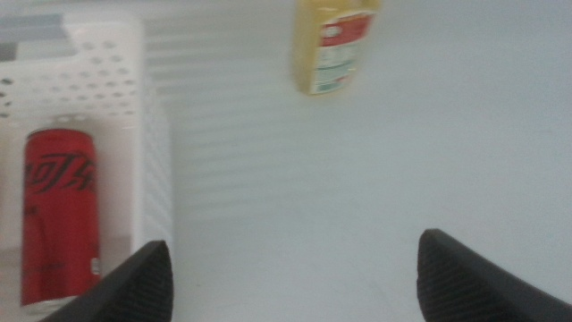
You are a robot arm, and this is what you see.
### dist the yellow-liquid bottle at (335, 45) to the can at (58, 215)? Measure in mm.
roughly 256 mm

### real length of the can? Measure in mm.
roughly 133 mm

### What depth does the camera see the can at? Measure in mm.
roughly 304 mm

